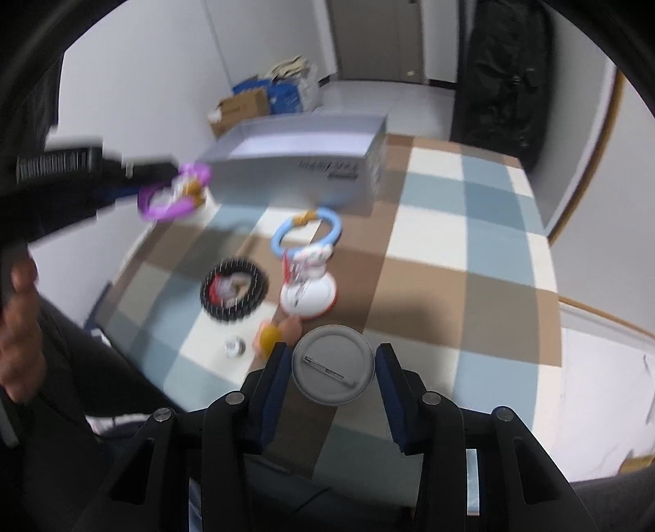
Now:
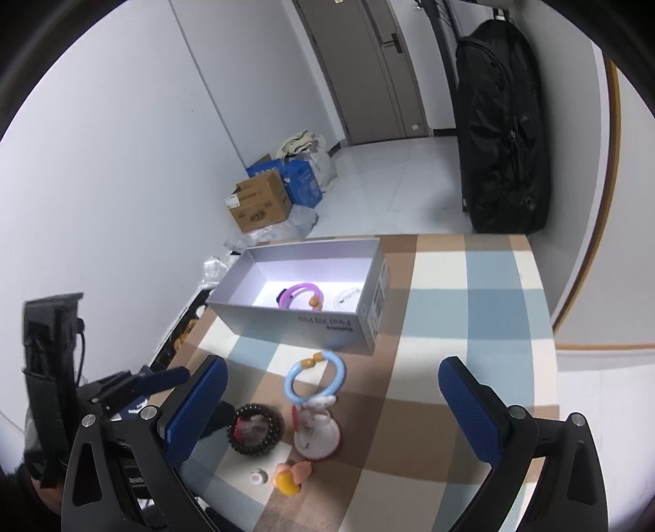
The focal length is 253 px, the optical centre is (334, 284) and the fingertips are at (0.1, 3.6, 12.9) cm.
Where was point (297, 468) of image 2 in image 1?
[284, 326]
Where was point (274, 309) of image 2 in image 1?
[274, 157]
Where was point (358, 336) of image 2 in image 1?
[360, 189]
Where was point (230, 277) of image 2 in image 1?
[221, 145]
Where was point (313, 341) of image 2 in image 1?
[307, 201]
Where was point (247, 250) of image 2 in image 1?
[240, 126]
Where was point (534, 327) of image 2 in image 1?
[529, 224]
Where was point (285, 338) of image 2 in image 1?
[275, 200]
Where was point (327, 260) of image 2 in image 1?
[326, 134]
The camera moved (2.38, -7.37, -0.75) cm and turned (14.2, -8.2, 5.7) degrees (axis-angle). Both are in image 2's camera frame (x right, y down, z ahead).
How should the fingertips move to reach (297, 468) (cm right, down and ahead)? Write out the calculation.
In image 1: (284, 326)
Lens distortion: too large to triangulate
Depth: about 14.9 cm
Right of the camera: about -2.8 cm
Down from the camera: about 13.6 cm
From the fingertips = (right, down, depth) - fingertips = (-2.8, 13.6, 14.9) - (0.1, 3.6, 12.9) = (-2.9, 10.0, 2.0) cm
Is that point where the fingertips would close? no
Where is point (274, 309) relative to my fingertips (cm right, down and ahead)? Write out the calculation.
In image 1: (274, 157)
Lens distortion: too large to triangulate
Depth: about 21.4 cm
Right of the camera: about -5.2 cm
Down from the camera: about 2.2 cm
From the fingertips = (right, down, depth) - fingertips = (-5.2, 2.2, 21.4) - (0.1, 3.6, 12.9) = (-5.3, -1.4, 8.5) cm
Is that point where the fingertips would close? no
